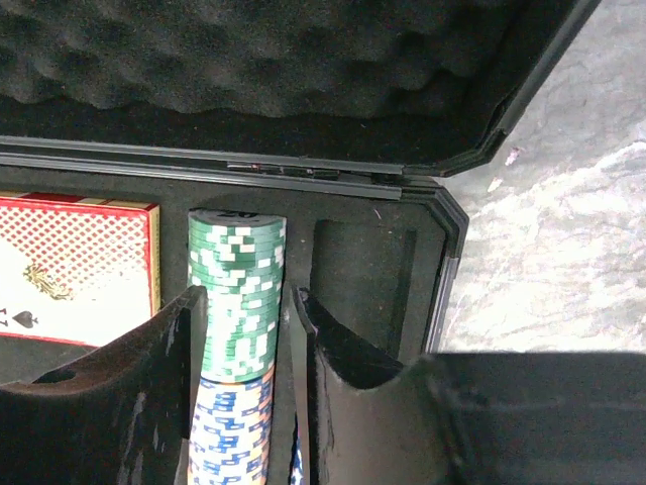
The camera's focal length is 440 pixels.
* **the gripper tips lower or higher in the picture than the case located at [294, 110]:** lower
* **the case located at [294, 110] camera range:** 163 mm
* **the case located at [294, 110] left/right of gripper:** right
